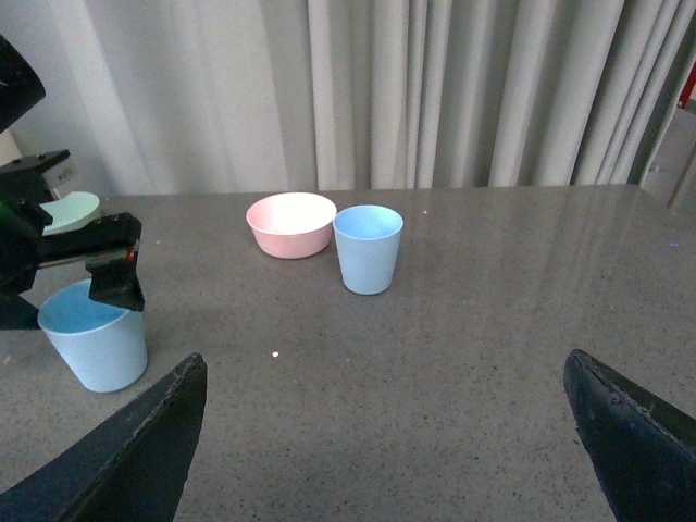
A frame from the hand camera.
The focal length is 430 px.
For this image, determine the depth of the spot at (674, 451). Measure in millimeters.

Somewhere near 70mm.

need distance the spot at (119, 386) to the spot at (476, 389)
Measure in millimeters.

~319mm

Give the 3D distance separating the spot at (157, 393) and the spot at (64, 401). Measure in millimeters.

That's roughly 374mm.

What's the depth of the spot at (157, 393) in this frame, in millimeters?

82mm from the camera.

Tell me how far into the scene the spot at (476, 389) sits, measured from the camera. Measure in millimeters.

381mm or so.

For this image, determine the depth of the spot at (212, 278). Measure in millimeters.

I'd estimate 527mm.

